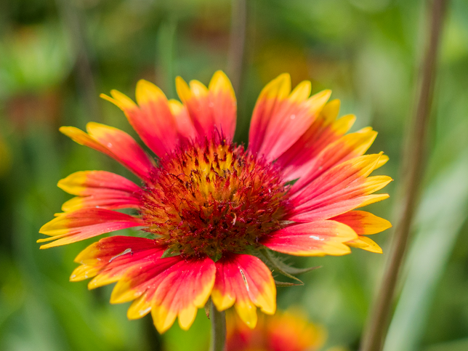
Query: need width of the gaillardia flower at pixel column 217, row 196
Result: That'd be about 2.6 inches.
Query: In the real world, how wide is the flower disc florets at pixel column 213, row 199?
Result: Maybe 1.1 inches.
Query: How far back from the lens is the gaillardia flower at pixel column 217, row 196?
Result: Roughly 6.3 inches from the viewpoint.
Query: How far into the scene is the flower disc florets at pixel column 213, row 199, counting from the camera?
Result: Its depth is about 6.2 inches.
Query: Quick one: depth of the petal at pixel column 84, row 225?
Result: It's 5.9 inches away.
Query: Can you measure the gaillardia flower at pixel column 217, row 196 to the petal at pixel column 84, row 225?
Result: Close to 1.0 inches.
